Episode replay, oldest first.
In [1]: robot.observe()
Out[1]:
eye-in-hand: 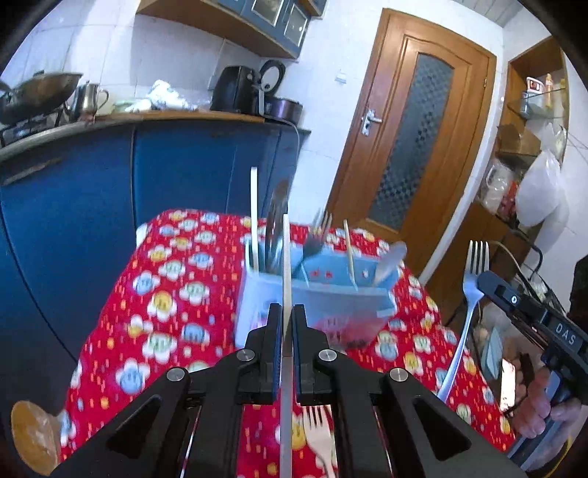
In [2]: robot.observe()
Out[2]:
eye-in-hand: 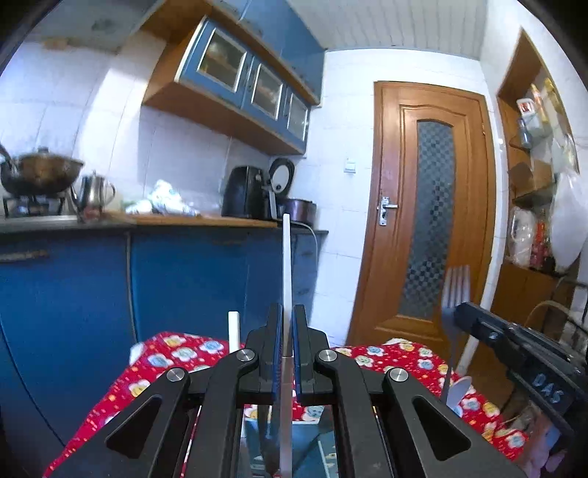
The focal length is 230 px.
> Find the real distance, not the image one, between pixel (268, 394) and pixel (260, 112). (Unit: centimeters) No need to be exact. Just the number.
124
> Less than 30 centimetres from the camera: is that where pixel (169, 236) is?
No.
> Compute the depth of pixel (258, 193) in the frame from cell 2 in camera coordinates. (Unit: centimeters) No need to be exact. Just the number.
112
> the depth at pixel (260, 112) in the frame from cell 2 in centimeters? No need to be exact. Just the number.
102
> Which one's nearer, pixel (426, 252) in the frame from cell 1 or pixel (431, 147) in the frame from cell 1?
pixel (431, 147) in the frame from cell 1
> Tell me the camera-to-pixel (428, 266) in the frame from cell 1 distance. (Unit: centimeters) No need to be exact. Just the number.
145
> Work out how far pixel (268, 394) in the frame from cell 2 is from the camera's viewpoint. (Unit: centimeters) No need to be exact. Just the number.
7
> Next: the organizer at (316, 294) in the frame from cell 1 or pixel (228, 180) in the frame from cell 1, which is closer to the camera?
organizer at (316, 294) in the frame from cell 1
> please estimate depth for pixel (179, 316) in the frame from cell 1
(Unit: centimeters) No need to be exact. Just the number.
26
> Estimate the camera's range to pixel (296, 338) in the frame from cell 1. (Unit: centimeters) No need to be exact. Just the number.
9
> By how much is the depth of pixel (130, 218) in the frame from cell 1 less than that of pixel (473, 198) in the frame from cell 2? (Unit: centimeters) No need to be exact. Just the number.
50
